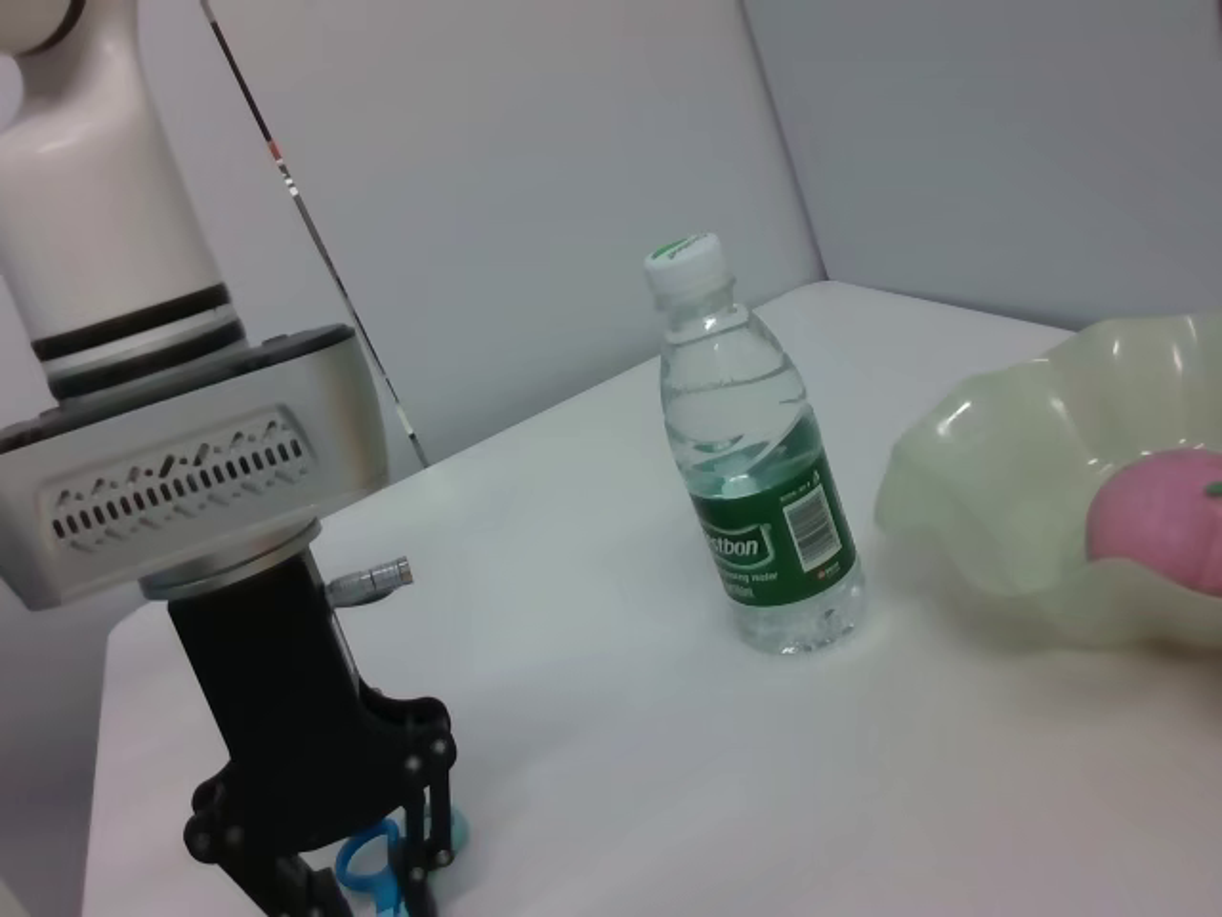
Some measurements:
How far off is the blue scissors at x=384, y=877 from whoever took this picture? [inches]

I'd say 17.7 in.

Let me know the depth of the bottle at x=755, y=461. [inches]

Approximately 17.9 in.

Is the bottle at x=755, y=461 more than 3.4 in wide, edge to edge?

No.

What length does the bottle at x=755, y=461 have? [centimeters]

I make the bottle at x=755, y=461 about 18.1 cm.

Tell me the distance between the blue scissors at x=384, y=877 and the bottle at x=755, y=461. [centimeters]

The distance is about 21.6 cm.

